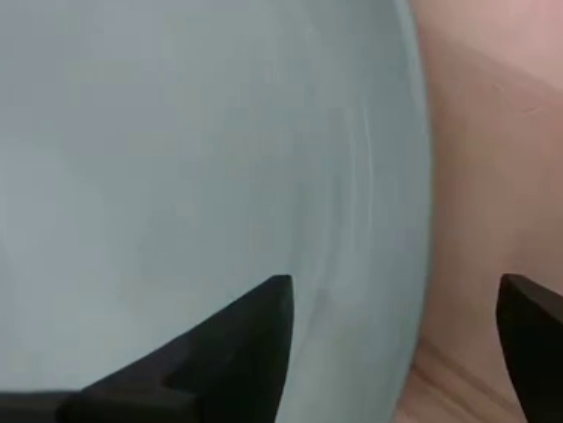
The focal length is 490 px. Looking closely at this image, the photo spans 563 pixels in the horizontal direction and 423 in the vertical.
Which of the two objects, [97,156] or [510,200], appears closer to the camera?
[510,200]

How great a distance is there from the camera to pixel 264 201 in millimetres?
139

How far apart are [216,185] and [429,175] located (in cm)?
6.2

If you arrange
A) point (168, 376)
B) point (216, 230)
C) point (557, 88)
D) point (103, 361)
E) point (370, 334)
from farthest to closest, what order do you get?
1. point (103, 361)
2. point (216, 230)
3. point (370, 334)
4. point (557, 88)
5. point (168, 376)

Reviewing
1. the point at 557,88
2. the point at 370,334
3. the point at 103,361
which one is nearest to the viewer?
the point at 557,88

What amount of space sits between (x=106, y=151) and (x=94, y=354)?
6.8cm

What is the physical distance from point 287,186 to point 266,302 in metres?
0.051

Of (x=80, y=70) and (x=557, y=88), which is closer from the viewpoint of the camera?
(x=557, y=88)

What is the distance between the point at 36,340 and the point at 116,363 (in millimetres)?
37

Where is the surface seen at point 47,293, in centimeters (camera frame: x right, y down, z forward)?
(-8.1, 2.9, 18.6)

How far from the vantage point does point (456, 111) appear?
0.373 ft

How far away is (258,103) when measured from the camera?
0.137 metres

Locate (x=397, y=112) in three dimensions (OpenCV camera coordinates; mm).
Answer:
(29, -24, 119)

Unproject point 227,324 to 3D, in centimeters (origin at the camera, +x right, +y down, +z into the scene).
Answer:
(-0.9, 1.8, 8.2)

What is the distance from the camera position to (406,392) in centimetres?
12.8

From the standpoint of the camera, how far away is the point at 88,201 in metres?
0.171

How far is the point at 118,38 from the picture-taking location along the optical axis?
159 mm

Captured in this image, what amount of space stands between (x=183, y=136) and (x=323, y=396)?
0.278ft

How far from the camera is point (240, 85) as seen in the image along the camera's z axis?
0.457 ft

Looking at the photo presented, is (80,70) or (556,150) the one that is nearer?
(556,150)

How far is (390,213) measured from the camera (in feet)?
0.399

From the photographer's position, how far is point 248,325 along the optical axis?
8.1cm
